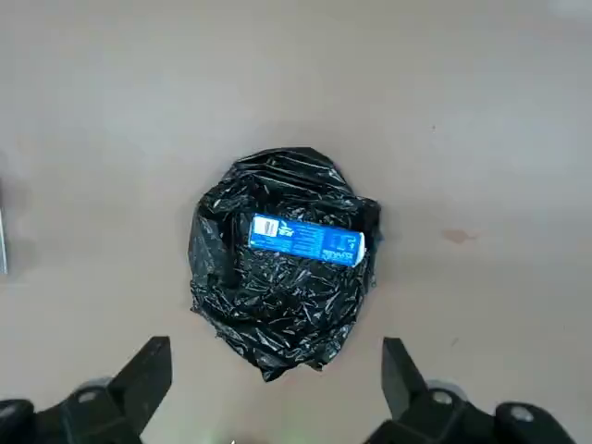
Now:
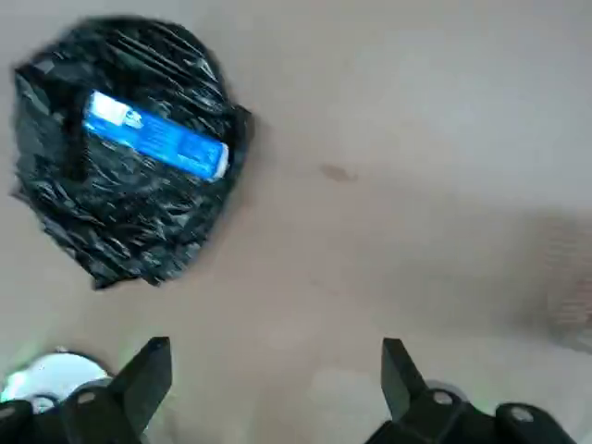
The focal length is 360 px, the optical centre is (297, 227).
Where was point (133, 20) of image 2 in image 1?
[274, 153]
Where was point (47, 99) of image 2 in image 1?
[217, 228]
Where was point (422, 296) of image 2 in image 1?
[569, 339]
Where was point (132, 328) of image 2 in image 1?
[291, 414]
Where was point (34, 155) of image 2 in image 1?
[208, 275]
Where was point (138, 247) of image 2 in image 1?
[292, 336]
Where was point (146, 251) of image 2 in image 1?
[303, 338]
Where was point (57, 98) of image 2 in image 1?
[222, 225]
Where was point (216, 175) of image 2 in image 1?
[358, 260]
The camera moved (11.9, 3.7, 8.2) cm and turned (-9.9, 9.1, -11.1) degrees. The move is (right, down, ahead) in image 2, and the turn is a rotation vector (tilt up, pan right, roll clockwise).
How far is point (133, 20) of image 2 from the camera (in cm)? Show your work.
In image 1: (274, 153)
Lens distortion: small
With the camera's turn undone = (274, 153) rotated by (9.9, -9.1, 11.1) degrees = (235, 74)
Disparity in x = 235 - 133 = 102 px
Pixels from centre = 235 - 297 = -62 px
Depth = (focal length · move right - pixels from centre · move ahead) / disparity = (360 · 11.9 - (-62) · 8.2) / 102 = (4284 - (-508.4)) / 102 = 4792.4 / 102 = 47.0 cm
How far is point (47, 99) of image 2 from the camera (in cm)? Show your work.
In image 1: (217, 228)
Lens distortion: small
With the camera's turn undone = (217, 228) rotated by (9.9, -9.1, 11.1) degrees = (160, 141)
Disparity in x = 160 - 47 = 113 px
Pixels from centre = 160 - 297 = -137 px
Depth = (focal length · move right - pixels from centre · move ahead) / disparity = (360 · 11.9 - (-137) · 8.2) / 113 = (4284 - (-1123.4)) / 113 = 5407.4 / 113 = 47.9 cm
